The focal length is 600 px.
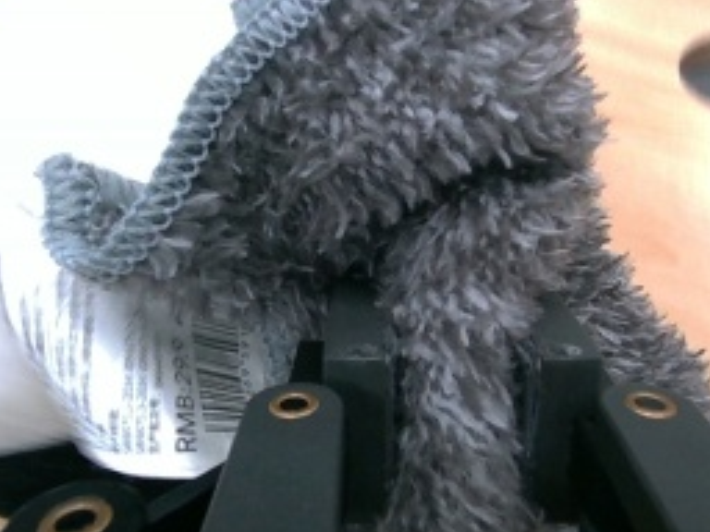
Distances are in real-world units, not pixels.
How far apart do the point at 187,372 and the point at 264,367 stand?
1.2 cm

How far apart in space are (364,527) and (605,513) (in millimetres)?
32

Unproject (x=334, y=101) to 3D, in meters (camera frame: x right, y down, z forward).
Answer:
(-0.003, -0.022, 0.081)

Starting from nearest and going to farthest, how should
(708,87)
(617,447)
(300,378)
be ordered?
(617,447)
(300,378)
(708,87)

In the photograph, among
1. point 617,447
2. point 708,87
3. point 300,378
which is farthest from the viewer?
point 708,87

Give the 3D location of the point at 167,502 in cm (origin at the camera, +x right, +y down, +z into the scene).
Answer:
(-2.1, 2.7, 6.8)

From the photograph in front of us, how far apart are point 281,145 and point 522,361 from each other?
4.4 centimetres

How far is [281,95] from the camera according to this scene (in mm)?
80

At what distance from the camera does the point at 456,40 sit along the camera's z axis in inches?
3.17

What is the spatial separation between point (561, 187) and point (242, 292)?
0.163 feet

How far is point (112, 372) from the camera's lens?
9.2cm

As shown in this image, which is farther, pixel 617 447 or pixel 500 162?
pixel 500 162

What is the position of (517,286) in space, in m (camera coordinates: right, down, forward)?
(0.023, 0.003, 0.083)

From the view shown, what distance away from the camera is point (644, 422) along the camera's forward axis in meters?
0.067

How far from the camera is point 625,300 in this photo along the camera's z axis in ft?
0.354

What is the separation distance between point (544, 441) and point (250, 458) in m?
0.039

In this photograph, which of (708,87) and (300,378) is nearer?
(300,378)

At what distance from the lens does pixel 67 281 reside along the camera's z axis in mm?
92

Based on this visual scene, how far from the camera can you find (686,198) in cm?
22.6

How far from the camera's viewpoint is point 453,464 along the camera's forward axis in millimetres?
77

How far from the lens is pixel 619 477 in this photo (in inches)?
2.46

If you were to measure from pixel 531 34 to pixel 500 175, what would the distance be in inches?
0.78

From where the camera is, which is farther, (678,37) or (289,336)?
(678,37)
